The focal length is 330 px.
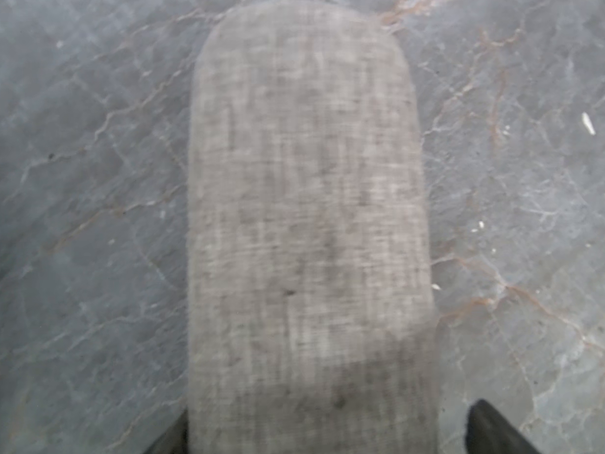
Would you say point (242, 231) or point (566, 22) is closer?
point (242, 231)

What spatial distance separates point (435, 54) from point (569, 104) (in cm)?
5.9

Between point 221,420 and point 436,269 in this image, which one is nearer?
point 221,420

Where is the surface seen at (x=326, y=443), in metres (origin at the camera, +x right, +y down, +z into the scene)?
(0.006, 0.044, 0.072)

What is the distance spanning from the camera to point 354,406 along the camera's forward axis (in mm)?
73

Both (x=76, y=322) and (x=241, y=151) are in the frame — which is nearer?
(x=241, y=151)

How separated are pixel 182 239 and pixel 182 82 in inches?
2.00

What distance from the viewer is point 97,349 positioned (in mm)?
108

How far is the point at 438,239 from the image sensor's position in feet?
0.372

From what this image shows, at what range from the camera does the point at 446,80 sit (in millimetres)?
120

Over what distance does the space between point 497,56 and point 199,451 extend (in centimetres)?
15.6

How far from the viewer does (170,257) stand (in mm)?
111

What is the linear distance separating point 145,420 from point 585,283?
0.157m

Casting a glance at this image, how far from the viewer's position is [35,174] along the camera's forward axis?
114 mm

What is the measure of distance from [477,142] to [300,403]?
0.343ft

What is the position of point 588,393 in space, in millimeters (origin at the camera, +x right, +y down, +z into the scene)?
(104, 57, 108)

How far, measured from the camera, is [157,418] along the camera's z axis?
0.106 meters

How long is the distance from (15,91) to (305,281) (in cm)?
11.2

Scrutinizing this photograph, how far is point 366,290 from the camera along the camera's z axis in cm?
7.7

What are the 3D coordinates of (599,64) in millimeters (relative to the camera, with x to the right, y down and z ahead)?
(125, -64, 123)

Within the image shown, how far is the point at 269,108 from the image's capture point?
0.280 ft
